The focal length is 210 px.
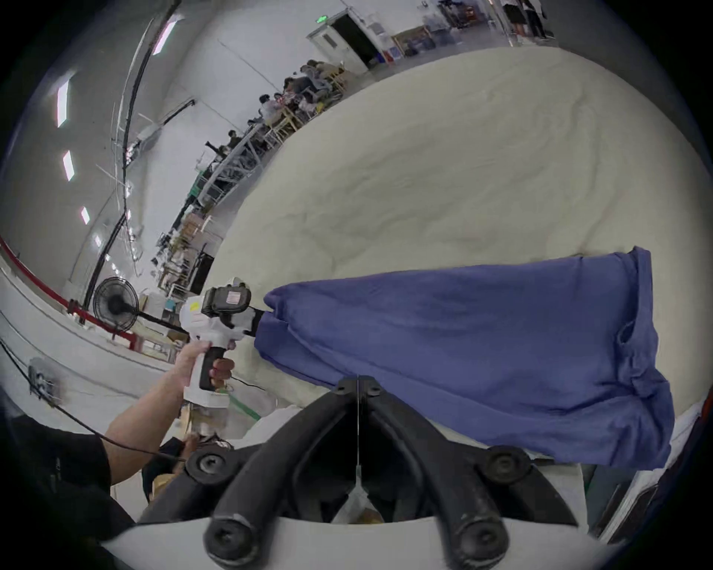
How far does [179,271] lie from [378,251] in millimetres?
6297

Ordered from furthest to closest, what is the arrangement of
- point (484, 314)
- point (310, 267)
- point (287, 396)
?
point (310, 267) → point (287, 396) → point (484, 314)

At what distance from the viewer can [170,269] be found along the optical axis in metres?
4.107

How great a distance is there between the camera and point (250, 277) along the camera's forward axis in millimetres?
523

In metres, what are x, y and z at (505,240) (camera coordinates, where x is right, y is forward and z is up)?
(0.169, 0.196, 0.050)

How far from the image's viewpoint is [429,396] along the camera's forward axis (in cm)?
18.2

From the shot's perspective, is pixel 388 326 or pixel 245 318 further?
pixel 245 318

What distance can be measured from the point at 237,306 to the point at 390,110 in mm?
685

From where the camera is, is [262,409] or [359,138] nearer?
[359,138]

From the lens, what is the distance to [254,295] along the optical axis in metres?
0.470

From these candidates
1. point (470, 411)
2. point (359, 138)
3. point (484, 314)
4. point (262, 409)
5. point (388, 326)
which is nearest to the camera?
point (470, 411)

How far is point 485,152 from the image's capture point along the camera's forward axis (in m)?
0.254

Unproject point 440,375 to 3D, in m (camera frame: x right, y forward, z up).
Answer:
(0.083, 0.186, -0.089)

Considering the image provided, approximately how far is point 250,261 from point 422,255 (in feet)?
1.677

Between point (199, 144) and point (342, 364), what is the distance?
1119.7 centimetres

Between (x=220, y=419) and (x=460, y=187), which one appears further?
(x=220, y=419)

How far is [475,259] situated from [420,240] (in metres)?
0.079

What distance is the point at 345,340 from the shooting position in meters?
0.264

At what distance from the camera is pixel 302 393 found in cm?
27.8

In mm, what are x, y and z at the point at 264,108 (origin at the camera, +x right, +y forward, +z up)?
(-1961, 3196, 3783)

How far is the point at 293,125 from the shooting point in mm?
3627

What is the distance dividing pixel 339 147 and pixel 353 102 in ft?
1.806

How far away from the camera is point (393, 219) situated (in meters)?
0.309
